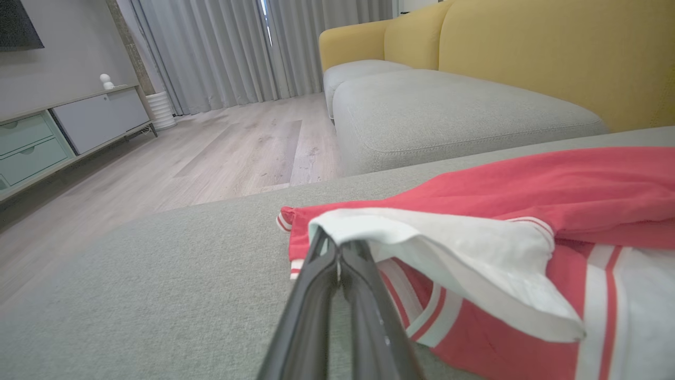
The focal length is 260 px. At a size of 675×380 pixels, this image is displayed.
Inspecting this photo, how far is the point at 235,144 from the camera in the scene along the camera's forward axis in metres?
1.86

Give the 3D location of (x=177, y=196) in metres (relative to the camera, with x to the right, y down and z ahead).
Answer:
(-0.783, -0.026, 1.255)

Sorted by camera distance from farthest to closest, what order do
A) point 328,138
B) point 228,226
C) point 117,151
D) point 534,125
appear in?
1. point 117,151
2. point 328,138
3. point 534,125
4. point 228,226

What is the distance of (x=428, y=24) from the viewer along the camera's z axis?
4.681ft

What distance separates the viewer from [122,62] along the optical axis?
8.298 ft

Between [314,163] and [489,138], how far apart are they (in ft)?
3.17

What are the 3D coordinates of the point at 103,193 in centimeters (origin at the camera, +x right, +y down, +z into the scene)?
(-134.0, -4.5, 143.2)

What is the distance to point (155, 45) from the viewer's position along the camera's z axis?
297.8cm

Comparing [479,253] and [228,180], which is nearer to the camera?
[479,253]

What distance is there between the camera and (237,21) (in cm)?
293.5

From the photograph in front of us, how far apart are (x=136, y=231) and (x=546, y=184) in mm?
439

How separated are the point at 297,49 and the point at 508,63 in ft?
9.43

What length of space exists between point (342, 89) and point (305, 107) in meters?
1.54

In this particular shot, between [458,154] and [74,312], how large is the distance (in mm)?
581

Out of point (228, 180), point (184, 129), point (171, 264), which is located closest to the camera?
point (171, 264)

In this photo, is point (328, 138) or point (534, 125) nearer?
point (534, 125)

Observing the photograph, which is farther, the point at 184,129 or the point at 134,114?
the point at 184,129

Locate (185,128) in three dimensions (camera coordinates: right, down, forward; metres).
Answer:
(-1.558, -0.752, 2.631)

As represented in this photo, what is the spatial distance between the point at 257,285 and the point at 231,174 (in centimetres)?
131.6

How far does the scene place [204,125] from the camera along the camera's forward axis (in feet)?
8.51

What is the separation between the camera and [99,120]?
1826mm

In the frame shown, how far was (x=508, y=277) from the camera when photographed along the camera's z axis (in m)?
0.10

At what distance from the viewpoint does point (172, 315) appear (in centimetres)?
18.6
